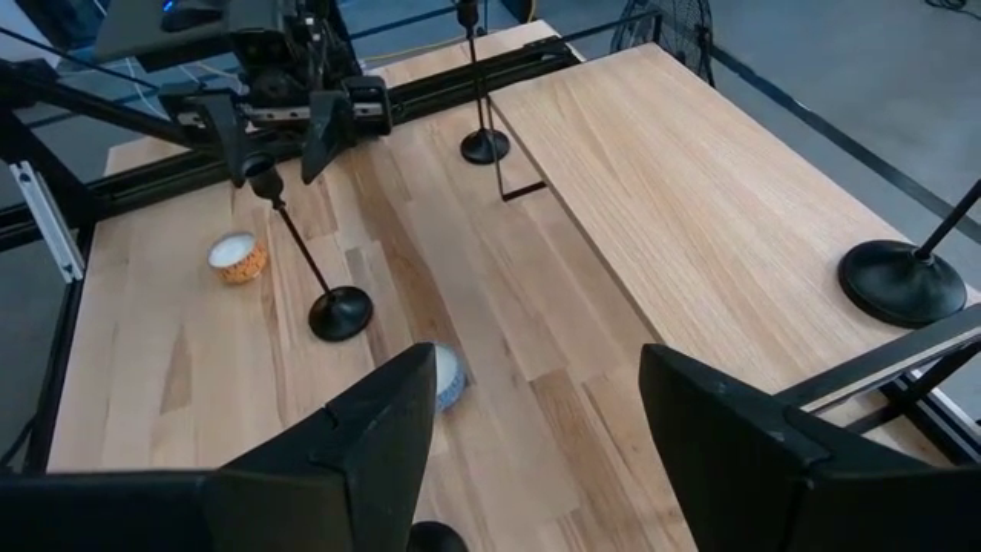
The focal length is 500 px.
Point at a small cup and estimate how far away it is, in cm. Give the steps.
Pixel: (236, 255)
Endpoints: (217, 275), (256, 241)
Size in the image = √((256 − 217)² + (275 − 241)²) = 52 px
Physical size ≈ 5.8 cm
Distance = focal length × physical size / size in the image = 500 × 5.8 / 52 = 55.8 cm
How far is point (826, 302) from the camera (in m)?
0.329
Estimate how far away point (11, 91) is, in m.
0.556
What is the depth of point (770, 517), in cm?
6.5
